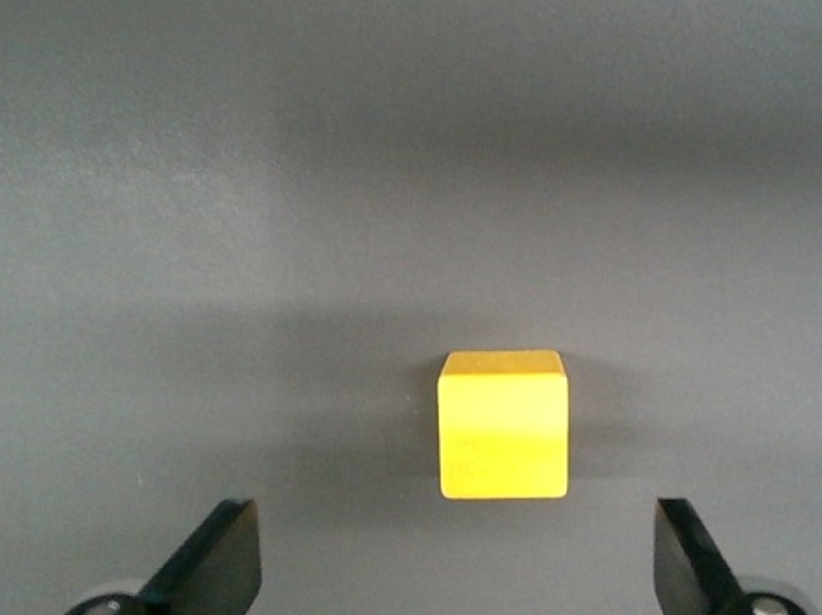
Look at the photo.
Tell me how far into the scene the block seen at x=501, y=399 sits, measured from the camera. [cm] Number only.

25.7

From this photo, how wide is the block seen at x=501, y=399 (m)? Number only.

0.049

